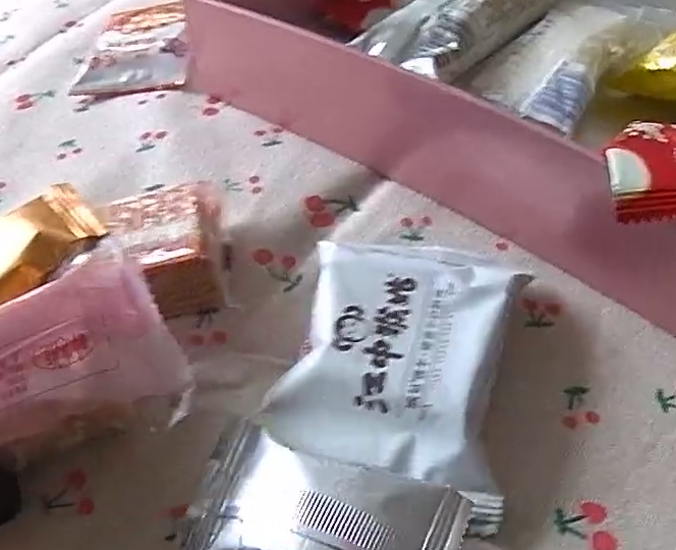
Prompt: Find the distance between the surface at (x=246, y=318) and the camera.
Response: 0.215 m

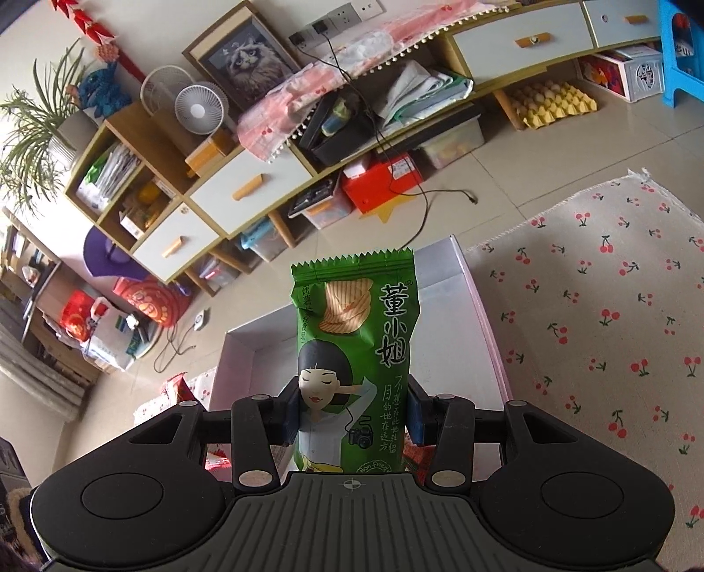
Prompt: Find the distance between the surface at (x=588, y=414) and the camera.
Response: 0.157 m

